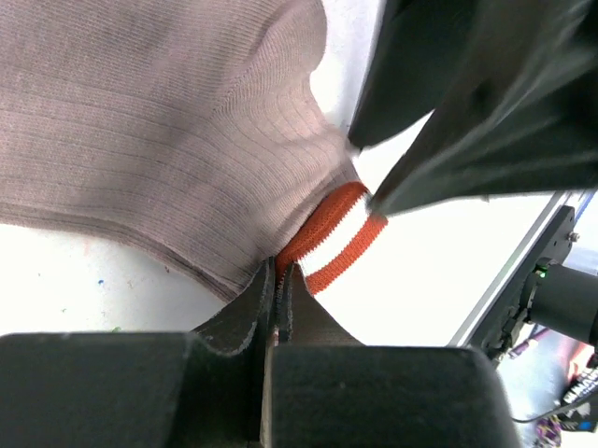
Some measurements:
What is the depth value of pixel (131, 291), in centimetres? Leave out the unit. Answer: 12.3
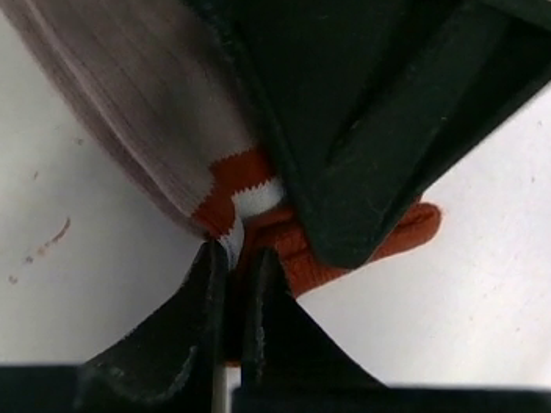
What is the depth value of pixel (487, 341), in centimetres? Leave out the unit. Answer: 20.5
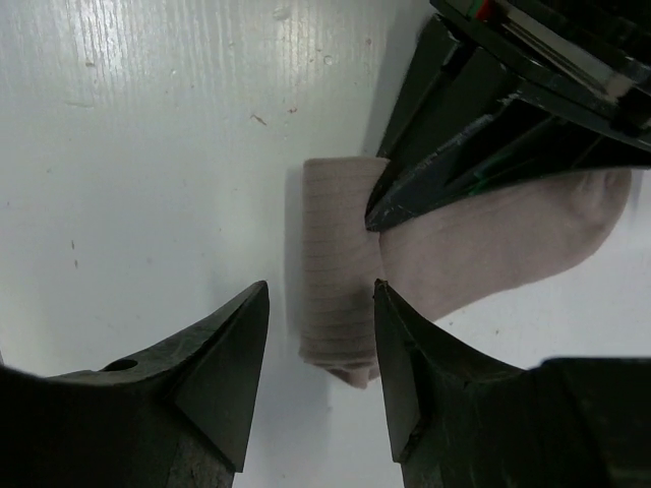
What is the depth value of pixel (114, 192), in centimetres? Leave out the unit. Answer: 15.6
